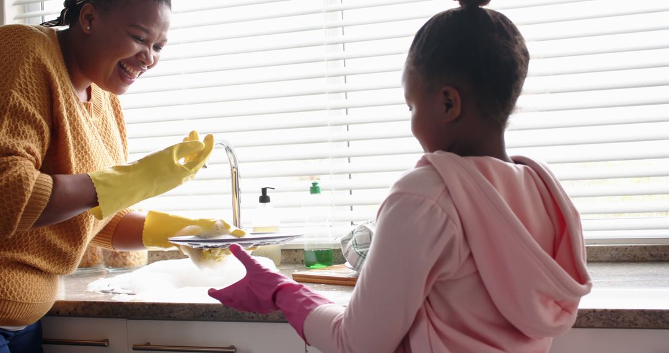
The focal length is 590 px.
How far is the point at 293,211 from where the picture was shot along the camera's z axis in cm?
193

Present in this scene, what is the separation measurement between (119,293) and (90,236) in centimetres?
18

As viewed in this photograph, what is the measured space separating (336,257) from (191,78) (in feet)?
2.57

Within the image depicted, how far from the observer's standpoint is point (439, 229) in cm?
71

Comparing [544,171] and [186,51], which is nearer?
[544,171]

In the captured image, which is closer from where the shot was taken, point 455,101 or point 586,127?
point 455,101

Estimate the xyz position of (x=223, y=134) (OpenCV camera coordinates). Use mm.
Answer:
(-368, -140, 1957)

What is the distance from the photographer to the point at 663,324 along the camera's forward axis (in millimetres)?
1095

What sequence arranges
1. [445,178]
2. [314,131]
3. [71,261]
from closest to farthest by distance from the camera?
[445,178] < [71,261] < [314,131]

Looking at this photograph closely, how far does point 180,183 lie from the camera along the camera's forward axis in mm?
1356

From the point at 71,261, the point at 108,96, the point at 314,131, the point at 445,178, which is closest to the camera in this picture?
the point at 445,178

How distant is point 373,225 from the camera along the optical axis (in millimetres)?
1495

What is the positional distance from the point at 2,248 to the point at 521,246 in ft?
3.29

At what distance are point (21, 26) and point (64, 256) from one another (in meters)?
0.49

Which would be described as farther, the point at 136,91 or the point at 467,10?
the point at 136,91

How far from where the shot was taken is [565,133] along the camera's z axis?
169cm

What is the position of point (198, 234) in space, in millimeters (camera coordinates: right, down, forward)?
(-344, 146, 1495)

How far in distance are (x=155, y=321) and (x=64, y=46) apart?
0.65 meters

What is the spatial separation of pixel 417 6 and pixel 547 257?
48.8 inches

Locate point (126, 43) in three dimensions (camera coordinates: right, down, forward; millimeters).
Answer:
(-458, -293, 1304)

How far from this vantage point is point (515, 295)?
732 millimetres

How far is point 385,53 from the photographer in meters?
1.79

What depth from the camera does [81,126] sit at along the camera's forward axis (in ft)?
4.25
